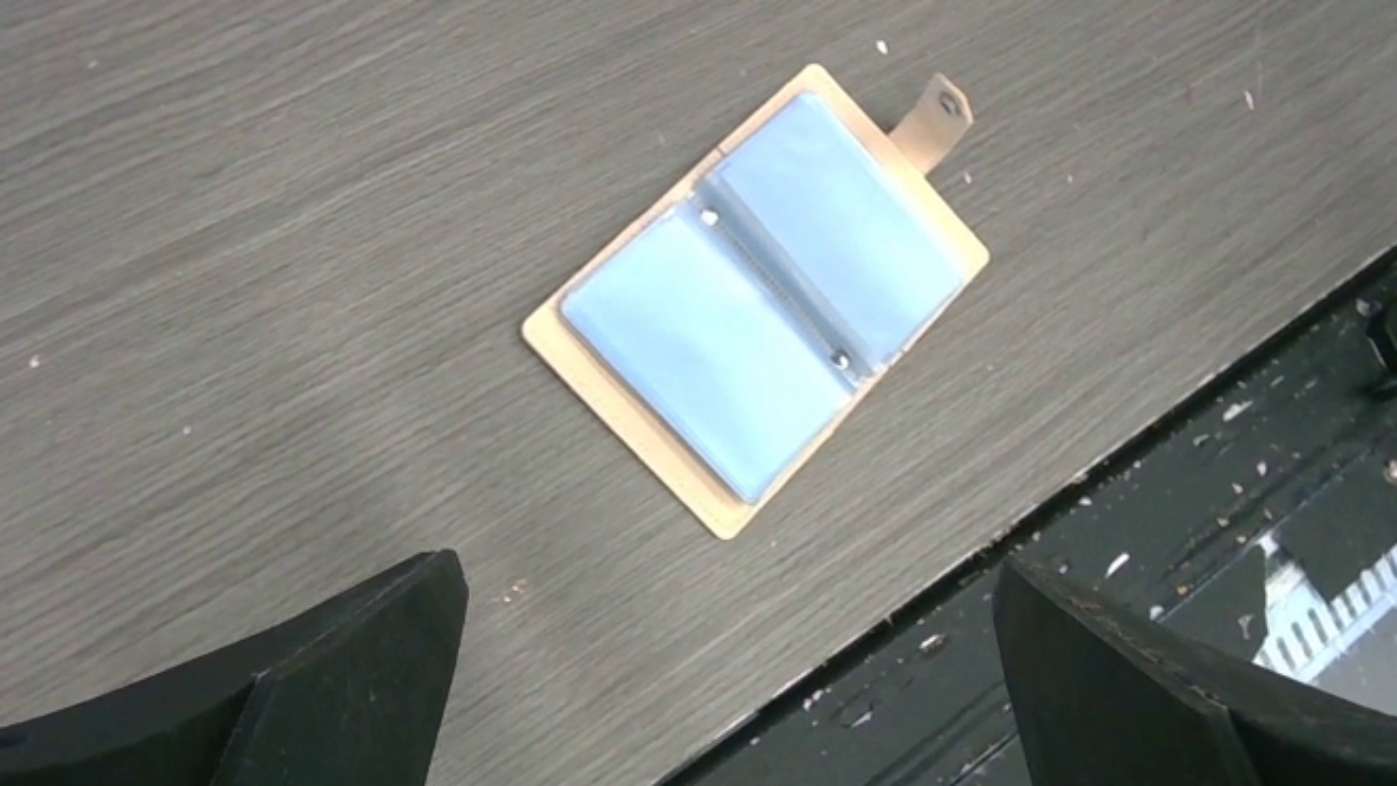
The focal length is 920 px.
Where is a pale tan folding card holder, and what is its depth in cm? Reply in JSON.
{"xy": [909, 149], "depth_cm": 35.9}
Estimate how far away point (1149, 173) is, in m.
0.399
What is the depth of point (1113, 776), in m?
0.103
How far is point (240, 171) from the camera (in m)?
0.292
